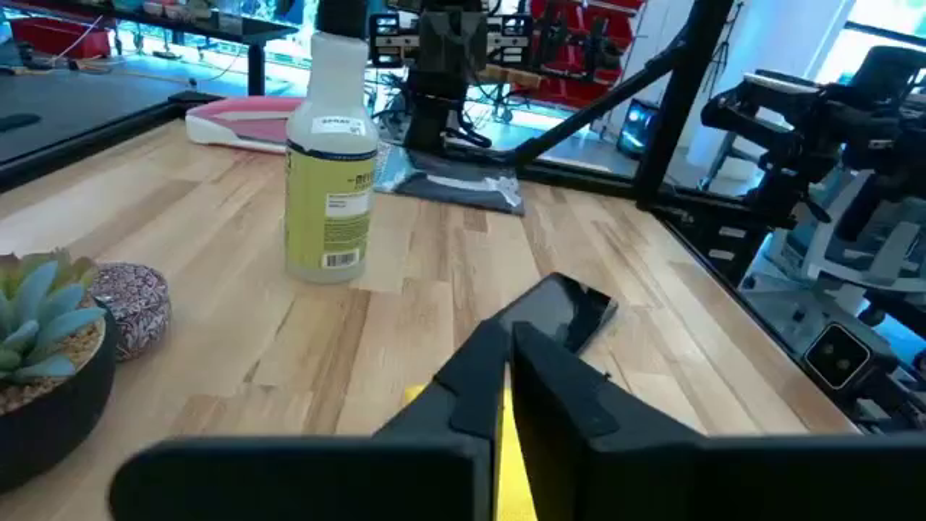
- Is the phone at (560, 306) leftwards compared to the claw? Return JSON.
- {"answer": false}
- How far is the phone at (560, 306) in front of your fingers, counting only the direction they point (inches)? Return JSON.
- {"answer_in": 11.6}
